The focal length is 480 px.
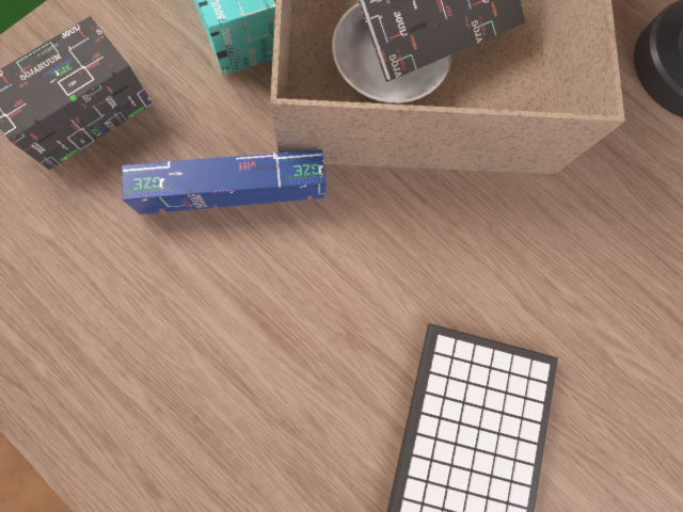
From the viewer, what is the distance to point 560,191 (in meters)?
0.53

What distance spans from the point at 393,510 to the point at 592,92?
42.7 cm

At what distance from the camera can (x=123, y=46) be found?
0.53 meters

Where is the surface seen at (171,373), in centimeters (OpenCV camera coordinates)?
(-16.2, 11.2, 46.0)

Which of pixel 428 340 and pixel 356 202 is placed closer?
pixel 428 340

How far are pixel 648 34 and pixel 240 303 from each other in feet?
1.76

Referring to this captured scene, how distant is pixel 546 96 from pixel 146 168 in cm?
43.5

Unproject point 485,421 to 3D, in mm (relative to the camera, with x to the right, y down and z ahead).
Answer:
(134, 155, 453)

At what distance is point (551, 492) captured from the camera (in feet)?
1.51

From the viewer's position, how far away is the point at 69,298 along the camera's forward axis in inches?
18.47

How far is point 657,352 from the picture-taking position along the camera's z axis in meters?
0.49

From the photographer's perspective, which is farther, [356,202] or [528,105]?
[528,105]

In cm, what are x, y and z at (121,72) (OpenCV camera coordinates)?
(-20.4, -17.1, 44.9)

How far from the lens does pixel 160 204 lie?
46.8cm

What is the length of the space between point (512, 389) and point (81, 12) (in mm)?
604

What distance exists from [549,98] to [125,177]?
453mm

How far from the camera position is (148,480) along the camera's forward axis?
44.0cm

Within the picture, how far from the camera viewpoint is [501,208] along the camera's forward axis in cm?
51.7

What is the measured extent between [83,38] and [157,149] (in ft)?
0.38

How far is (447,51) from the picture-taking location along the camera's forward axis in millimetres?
499
